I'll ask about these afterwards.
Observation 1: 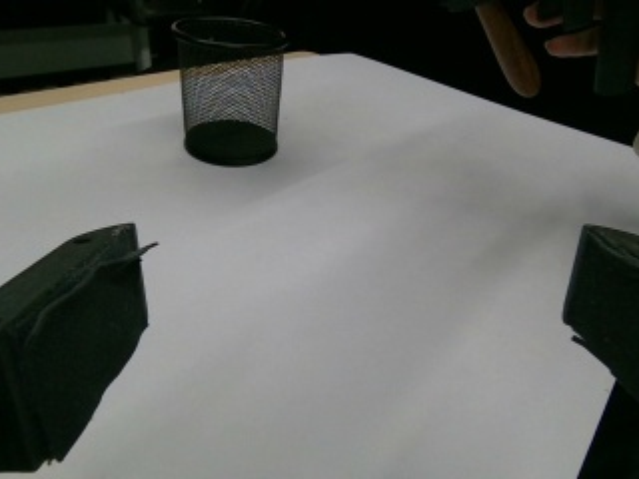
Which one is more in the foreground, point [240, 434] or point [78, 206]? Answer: point [240, 434]
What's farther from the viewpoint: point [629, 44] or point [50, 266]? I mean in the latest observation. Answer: point [629, 44]
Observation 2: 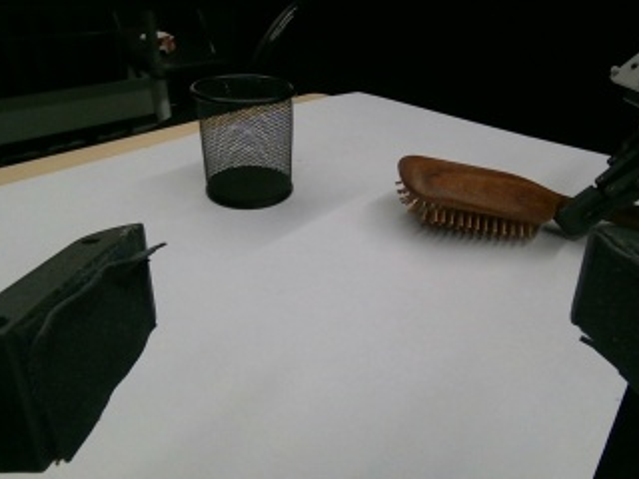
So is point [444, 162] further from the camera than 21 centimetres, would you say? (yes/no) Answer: Yes
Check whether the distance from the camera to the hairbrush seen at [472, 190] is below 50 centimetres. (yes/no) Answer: Yes
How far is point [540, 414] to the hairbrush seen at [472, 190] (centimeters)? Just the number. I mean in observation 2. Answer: 19.4
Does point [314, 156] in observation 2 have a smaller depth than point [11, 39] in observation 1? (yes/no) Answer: Yes
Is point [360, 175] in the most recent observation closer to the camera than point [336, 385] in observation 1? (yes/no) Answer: No
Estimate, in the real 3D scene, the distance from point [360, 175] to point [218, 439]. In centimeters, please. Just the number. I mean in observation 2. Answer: 32.8
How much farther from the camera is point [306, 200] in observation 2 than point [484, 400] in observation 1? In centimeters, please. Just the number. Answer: 20.4
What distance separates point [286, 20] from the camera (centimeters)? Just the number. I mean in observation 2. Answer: 86.2
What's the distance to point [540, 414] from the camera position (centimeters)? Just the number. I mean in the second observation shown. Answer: 22.5
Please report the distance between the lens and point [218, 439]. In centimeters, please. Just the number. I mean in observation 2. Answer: 20.9
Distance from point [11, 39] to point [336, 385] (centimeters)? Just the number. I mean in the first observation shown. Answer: 179.3
